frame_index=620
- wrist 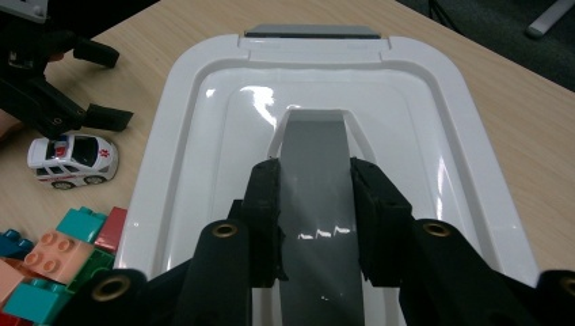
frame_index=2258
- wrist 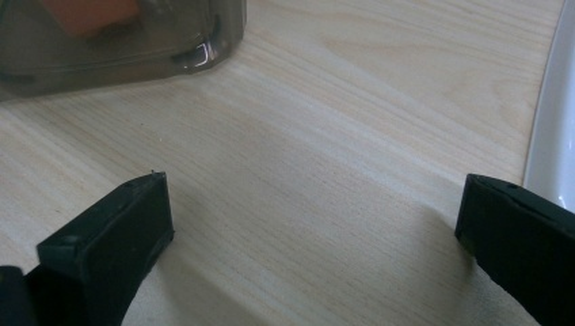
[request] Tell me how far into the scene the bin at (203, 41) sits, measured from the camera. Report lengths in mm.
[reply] 134 millimeters.
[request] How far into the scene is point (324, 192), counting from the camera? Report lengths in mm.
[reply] 105 millimeters.
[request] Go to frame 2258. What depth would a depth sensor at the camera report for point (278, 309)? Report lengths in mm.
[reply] 88 millimeters.
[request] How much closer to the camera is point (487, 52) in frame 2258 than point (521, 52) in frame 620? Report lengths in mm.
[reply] 1073 millimeters.
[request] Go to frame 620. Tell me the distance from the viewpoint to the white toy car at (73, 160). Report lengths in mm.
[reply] 251 millimeters.
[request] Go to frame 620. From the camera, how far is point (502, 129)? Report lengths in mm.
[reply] 305 millimeters.
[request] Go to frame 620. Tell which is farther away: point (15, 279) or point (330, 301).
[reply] Point (15, 279).
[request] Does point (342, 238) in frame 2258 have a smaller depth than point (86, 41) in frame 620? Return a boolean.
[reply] True
